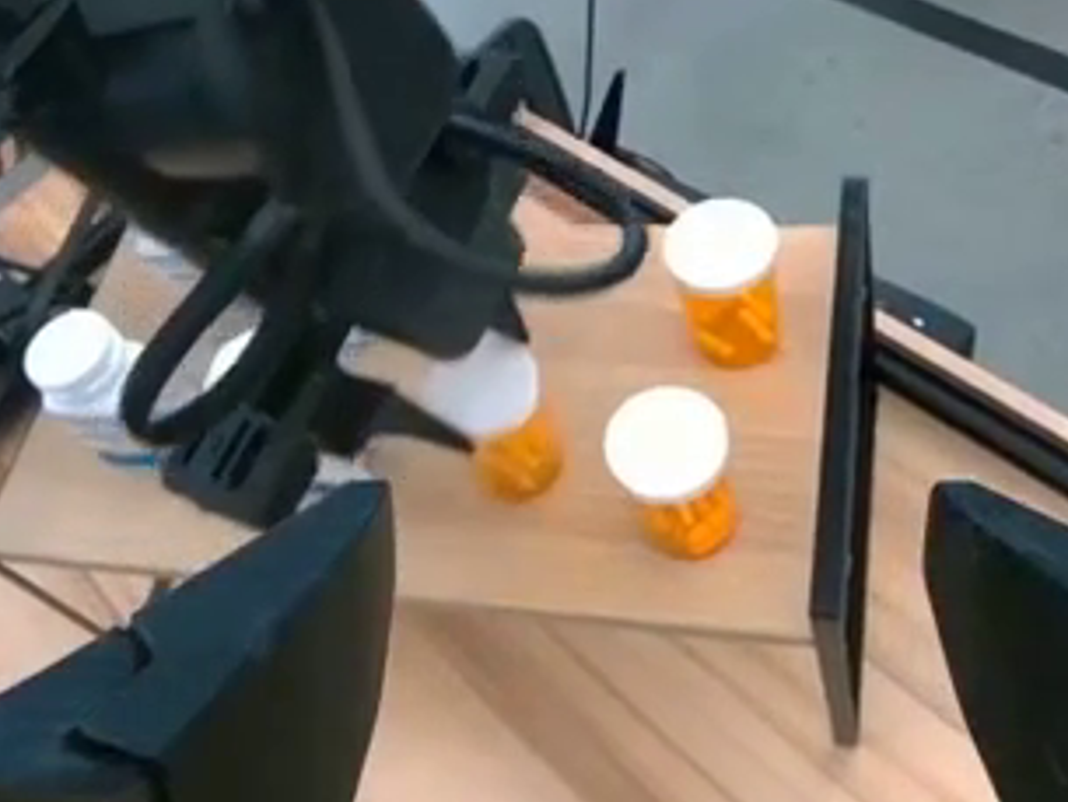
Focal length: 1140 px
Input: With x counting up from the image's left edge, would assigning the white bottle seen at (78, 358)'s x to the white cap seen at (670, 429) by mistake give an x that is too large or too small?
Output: too small
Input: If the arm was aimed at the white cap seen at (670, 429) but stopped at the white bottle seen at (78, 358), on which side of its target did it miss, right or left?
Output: left
